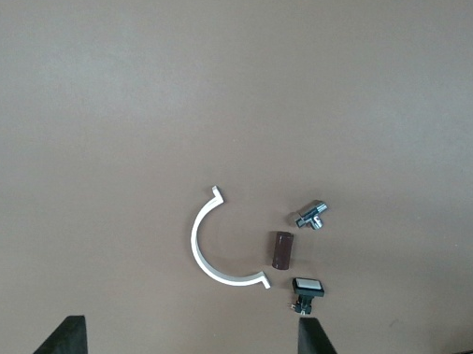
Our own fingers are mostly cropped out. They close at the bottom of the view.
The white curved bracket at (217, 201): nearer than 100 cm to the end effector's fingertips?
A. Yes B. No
A
